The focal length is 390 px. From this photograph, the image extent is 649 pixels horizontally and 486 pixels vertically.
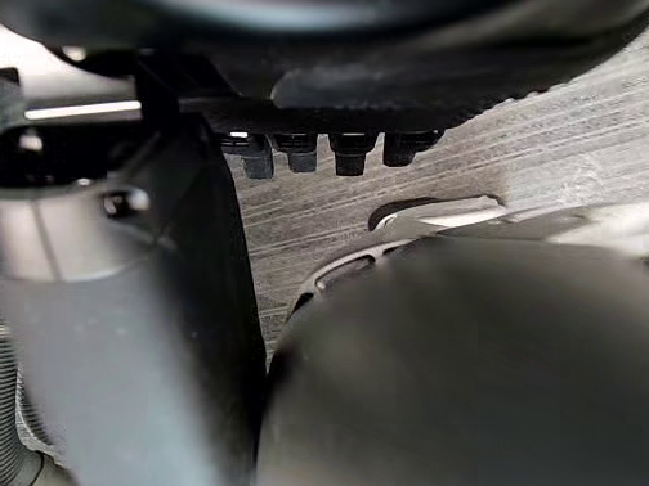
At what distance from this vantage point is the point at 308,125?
9.1cm

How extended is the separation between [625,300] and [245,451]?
7.1cm

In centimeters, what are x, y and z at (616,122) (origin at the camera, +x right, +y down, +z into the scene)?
(40.3, -16.6, 53.9)

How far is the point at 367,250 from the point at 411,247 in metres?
0.025

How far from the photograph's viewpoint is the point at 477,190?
60.1 cm

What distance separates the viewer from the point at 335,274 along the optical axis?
3.77 inches

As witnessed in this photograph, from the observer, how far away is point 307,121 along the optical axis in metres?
0.088

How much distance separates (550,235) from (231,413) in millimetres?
89

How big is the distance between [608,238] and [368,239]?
6.0cm

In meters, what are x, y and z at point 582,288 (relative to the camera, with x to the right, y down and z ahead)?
(0.043, 0.008, 0.065)

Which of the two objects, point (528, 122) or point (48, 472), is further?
point (528, 122)

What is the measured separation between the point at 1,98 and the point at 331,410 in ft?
3.526

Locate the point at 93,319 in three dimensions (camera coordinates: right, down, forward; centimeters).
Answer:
(-3.2, 1.1, 5.3)

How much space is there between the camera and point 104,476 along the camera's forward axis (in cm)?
6.7

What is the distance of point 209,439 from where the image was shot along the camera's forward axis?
0.222ft

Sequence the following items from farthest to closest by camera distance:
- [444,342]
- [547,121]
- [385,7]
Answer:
[547,121]
[444,342]
[385,7]

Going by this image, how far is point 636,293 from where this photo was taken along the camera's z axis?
62 millimetres

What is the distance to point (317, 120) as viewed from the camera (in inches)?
3.42

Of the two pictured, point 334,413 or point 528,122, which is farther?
point 528,122

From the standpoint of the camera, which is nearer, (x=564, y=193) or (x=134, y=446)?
(x=134, y=446)

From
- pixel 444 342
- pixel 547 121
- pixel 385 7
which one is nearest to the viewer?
pixel 385 7

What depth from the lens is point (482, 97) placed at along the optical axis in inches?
2.41

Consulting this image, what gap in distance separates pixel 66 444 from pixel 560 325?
0.273ft
